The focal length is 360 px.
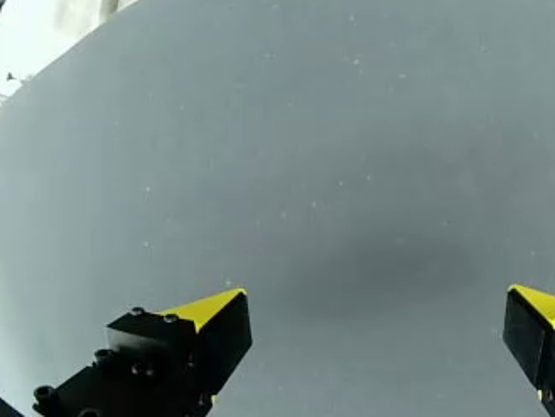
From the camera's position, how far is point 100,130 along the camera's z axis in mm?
327

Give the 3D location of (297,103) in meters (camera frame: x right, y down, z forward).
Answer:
(0.013, -0.073, 0.243)

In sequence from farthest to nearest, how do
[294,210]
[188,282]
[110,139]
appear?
[110,139] > [188,282] > [294,210]

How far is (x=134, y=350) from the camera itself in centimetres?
8.1

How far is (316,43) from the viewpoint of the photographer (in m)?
0.239

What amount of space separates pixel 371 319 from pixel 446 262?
0.062 m

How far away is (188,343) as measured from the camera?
0.287 feet

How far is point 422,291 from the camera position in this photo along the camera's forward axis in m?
0.210

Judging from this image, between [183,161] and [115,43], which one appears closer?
[183,161]

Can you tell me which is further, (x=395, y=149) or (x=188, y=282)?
(x=188, y=282)

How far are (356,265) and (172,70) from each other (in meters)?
0.223

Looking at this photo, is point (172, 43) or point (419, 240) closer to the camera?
point (419, 240)

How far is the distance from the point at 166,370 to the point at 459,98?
0.717 ft

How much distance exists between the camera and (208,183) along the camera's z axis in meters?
0.271

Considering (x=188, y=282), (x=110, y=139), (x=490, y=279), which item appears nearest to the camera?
(x=490, y=279)

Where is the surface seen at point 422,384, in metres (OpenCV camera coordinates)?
(0.089, 0.124, 0.209)

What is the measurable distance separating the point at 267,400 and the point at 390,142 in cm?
21.6

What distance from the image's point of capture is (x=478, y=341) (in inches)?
7.69

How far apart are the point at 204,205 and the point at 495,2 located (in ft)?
0.867

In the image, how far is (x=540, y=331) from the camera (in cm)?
7.1

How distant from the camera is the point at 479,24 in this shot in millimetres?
193

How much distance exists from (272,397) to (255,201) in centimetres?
15.1

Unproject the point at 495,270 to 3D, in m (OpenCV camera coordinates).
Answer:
(0.133, 0.044, 0.192)
